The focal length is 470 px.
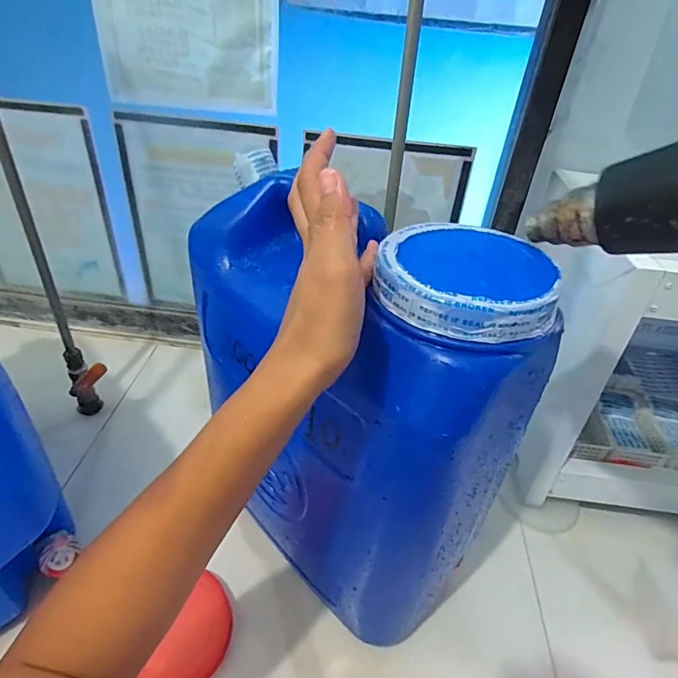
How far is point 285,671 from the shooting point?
1.549 feet

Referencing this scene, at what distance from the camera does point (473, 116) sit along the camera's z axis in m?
0.72

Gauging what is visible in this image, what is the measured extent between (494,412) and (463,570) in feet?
1.14

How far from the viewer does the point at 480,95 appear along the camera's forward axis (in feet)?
2.35

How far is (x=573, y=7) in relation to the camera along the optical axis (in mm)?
529

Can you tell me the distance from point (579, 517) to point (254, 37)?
2.503 feet

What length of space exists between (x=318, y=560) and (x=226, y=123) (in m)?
0.55

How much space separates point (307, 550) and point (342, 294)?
1.098 feet

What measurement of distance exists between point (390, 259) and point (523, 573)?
47.1 cm

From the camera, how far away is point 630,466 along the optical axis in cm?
61.7

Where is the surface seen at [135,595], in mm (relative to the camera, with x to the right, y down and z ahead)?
(-109, 138, 254)

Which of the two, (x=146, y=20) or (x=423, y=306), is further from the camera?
(x=146, y=20)

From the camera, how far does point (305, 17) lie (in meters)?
0.59

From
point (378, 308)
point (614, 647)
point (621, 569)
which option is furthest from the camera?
point (621, 569)

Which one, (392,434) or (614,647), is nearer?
(392,434)

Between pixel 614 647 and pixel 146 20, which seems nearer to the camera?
pixel 614 647

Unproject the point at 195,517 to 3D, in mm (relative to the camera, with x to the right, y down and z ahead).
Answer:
(-77, 96, 255)

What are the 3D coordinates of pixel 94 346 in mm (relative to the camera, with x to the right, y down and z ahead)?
(-428, 13, 827)

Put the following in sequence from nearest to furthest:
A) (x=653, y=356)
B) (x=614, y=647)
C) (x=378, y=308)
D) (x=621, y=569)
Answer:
(x=378, y=308) < (x=614, y=647) < (x=621, y=569) < (x=653, y=356)

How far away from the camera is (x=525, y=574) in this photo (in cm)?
57.1

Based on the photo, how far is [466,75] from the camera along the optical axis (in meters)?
0.71

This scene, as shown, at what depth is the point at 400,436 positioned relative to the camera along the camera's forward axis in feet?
1.05

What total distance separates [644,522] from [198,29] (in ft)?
2.87
